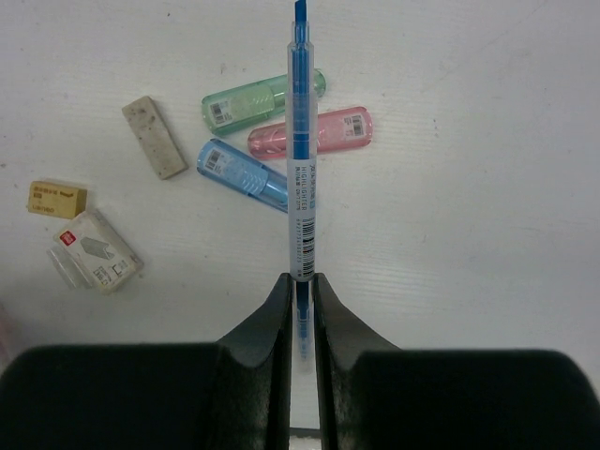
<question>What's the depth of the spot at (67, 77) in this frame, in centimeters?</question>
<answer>25.1</answer>
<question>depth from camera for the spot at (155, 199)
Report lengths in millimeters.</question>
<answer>263</answer>
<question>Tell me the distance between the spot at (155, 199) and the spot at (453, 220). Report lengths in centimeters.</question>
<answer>21.8</answer>
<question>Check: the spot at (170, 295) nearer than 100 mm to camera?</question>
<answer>no</answer>
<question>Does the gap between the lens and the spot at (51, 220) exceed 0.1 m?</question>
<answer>yes</answer>
